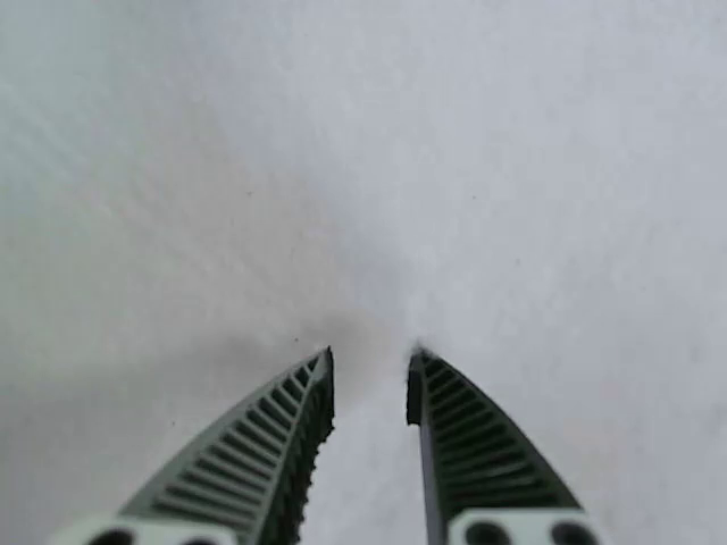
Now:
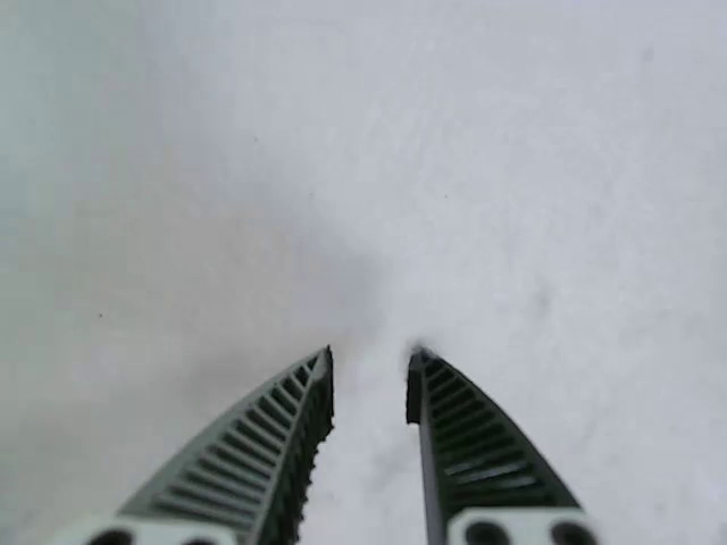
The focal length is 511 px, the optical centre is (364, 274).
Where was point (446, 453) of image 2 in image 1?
on the gripper
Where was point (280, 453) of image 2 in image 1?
on the gripper
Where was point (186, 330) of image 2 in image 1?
[366, 352]
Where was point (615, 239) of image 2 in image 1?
out of view
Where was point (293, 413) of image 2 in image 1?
on the gripper
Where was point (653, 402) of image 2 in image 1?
out of view
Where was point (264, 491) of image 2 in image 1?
on the gripper
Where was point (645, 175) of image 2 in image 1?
out of view
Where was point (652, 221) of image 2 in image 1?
out of view
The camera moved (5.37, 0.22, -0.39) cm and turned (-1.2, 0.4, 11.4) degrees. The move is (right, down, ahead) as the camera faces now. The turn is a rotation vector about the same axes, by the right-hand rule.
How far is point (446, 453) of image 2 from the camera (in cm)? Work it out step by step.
Same point in image 1: it moves with the camera, so can't triangulate
Depth by eye ≈ 9.4 cm
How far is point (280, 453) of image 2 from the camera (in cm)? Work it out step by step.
Same point in image 1: it moves with the camera, so can't triangulate
Depth by eye ≈ 9.6 cm
